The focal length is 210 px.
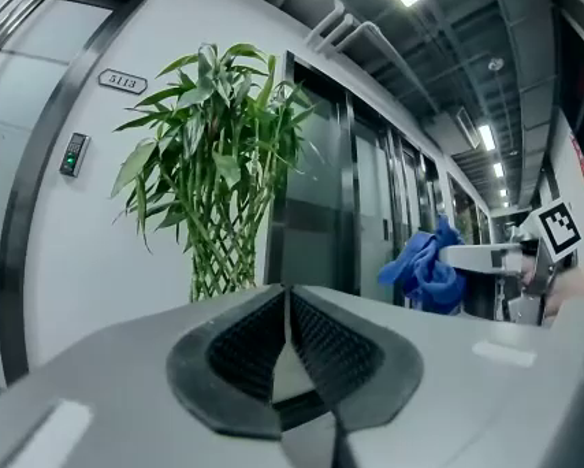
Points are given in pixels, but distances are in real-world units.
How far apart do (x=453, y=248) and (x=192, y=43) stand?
153.8 centimetres

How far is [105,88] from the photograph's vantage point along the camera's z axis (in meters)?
0.608

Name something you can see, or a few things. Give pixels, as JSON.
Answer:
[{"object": "plant", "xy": [211, 169]}]

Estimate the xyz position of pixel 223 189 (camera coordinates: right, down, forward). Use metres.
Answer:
(-0.175, -0.109, 0.499)

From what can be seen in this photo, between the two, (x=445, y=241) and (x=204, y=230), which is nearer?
(x=445, y=241)

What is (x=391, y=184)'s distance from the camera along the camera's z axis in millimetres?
2050

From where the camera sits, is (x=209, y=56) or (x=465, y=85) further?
(x=465, y=85)

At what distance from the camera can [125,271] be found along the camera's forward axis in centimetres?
71.7

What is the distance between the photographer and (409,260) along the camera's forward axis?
241 mm

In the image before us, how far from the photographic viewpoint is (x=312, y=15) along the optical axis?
1.337 meters

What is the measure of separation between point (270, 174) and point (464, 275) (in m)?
0.543

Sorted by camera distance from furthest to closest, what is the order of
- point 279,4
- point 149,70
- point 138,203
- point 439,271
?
point 279,4 > point 149,70 > point 138,203 > point 439,271

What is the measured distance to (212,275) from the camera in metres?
0.547

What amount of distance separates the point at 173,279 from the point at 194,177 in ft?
1.687

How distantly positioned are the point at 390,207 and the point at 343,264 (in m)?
0.950

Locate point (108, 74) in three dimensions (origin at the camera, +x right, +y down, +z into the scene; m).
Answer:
(-0.923, -0.732, 0.602)

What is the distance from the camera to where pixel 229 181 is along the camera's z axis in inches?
14.37

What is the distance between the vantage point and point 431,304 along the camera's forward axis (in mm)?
238
